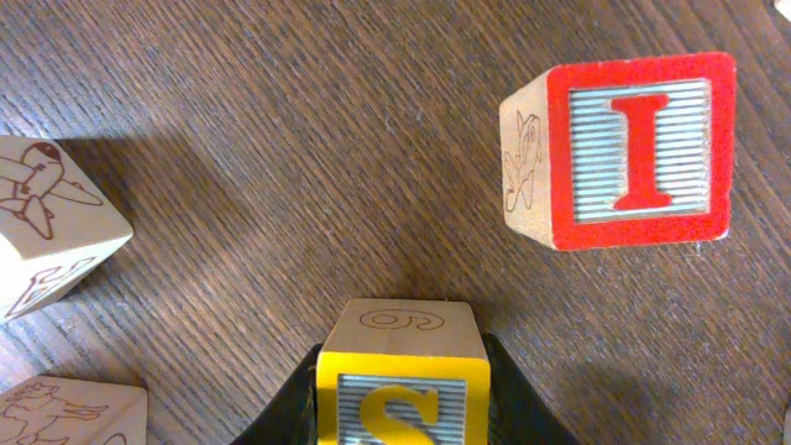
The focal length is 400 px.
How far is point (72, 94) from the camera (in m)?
0.097
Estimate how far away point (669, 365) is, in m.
0.105
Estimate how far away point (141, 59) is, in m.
0.096
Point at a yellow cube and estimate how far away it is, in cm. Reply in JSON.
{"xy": [402, 370], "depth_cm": 7.1}
